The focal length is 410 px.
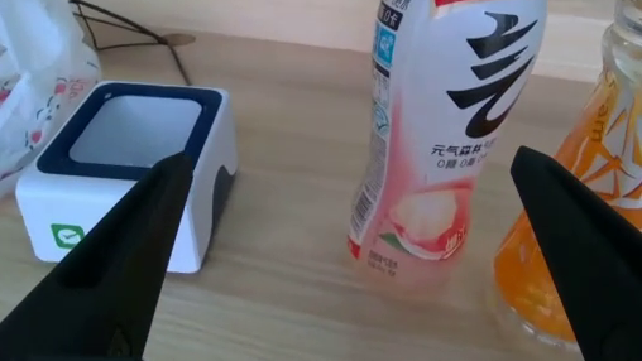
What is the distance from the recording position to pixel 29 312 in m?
0.068

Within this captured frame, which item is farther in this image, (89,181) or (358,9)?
(358,9)

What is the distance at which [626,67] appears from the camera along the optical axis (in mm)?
148

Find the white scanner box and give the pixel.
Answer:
[127,183]

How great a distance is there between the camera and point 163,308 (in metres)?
0.229

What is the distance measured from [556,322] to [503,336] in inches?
1.34

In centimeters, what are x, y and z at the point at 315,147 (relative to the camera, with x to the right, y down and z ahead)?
(-0.5, -2.9, 36.3)

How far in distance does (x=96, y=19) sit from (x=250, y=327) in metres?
0.528

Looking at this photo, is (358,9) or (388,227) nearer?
(388,227)

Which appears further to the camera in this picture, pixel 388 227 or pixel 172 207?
pixel 388 227

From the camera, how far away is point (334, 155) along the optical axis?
1.158 ft

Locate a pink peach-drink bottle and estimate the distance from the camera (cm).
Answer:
(453, 118), 16.1 cm

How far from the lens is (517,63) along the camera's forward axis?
0.151 meters

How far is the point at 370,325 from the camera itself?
0.746 ft

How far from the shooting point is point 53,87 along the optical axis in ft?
1.078

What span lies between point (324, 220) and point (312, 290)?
0.199 ft

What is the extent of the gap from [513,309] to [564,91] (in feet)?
1.151

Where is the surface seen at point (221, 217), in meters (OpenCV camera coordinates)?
(-0.069, 0.026, 0.287)

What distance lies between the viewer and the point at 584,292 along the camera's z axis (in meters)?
0.089
